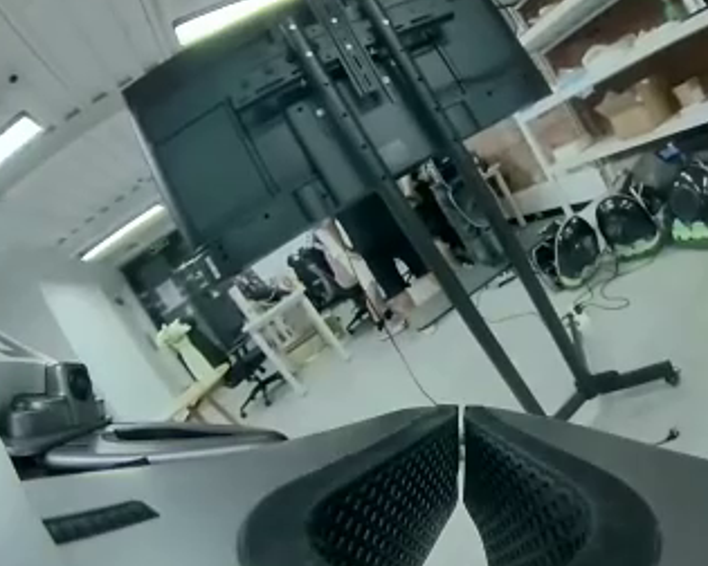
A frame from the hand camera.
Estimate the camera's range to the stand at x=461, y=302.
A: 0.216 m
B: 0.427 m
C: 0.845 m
C

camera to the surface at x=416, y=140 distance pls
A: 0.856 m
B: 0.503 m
A

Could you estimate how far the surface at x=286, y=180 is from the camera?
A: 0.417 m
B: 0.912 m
B

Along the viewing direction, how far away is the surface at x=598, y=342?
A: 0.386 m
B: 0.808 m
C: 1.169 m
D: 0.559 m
C

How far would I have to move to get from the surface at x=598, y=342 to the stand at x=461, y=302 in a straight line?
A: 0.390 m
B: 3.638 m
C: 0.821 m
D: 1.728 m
C

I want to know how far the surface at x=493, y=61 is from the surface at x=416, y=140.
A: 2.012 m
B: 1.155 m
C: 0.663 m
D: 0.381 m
D

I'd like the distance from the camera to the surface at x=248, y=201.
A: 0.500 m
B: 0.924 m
B

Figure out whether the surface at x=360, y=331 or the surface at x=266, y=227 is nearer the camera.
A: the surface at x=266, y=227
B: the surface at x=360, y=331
A

